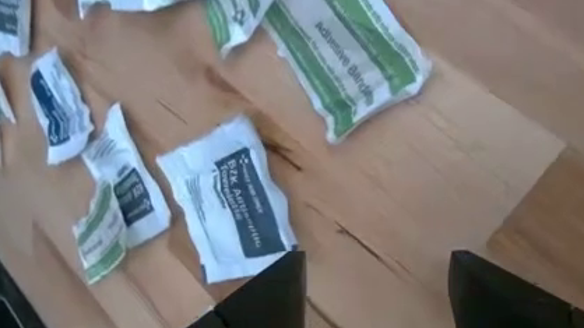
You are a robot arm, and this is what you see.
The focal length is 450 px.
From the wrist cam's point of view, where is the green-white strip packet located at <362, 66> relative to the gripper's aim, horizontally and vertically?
0.5 cm to the left, 4.5 cm up.
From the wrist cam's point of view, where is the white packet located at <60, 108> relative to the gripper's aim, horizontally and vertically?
14.7 cm to the left, 1.7 cm up.
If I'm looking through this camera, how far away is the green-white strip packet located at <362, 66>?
Around 11.5 cm.
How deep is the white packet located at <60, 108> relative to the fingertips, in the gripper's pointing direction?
Around 12.2 cm.
